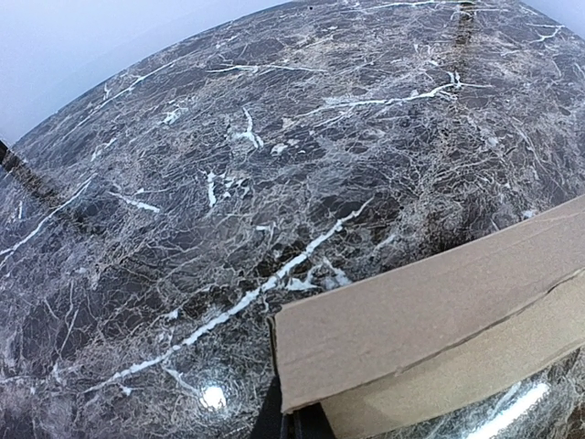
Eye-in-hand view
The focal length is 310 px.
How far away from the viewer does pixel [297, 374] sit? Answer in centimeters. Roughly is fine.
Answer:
8 cm
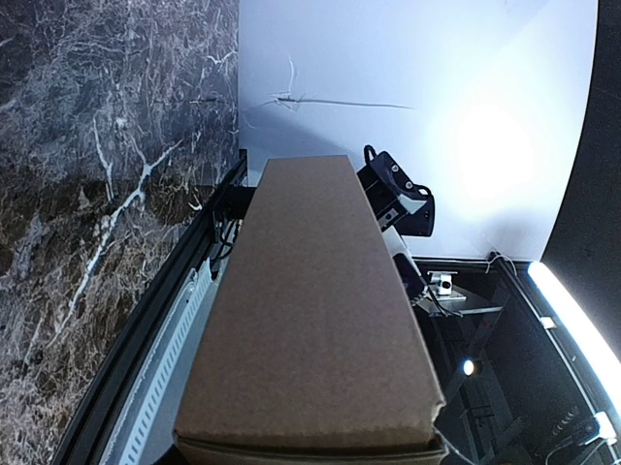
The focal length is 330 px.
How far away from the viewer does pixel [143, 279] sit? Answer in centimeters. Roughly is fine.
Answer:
31 cm
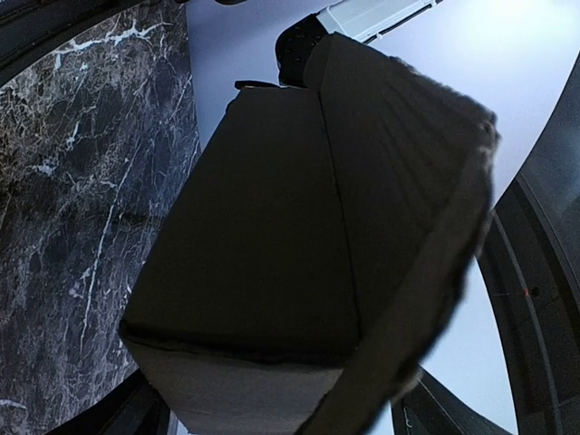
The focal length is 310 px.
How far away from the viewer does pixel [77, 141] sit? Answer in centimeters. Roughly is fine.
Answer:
25 cm
